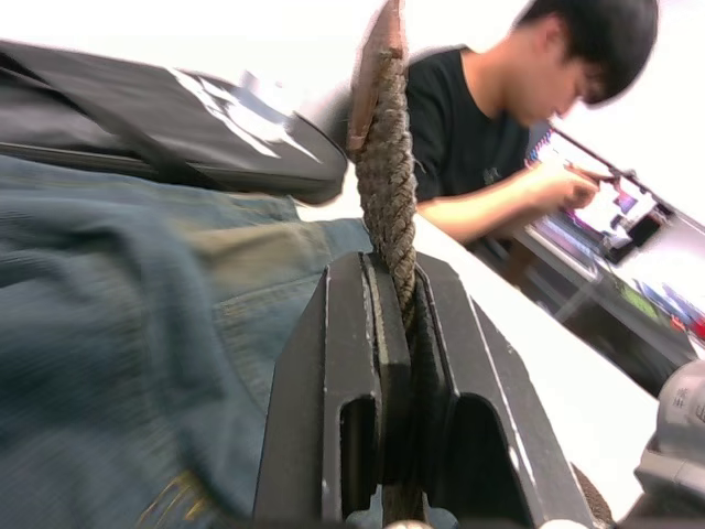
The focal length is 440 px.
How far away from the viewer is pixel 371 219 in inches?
3.25

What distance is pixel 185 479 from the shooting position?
0.169 m

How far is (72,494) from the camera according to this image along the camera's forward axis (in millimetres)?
142

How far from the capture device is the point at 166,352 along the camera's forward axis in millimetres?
168

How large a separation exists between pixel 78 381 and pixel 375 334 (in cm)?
12.9

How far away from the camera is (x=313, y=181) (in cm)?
47.3

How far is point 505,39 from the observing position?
77.6 centimetres

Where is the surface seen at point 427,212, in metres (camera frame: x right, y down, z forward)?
(0.139, -0.092, 0.791)

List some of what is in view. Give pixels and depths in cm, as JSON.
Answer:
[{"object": "person", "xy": [518, 110], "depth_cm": 80.7}]

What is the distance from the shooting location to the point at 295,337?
66 millimetres

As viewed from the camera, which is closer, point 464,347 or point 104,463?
point 464,347

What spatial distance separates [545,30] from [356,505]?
0.843m

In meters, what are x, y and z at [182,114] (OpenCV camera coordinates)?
(-0.157, -0.137, 0.399)

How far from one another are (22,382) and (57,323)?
20 mm

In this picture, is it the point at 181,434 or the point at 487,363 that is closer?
the point at 487,363

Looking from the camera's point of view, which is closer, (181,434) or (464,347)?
(464,347)

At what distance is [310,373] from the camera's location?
6.0cm
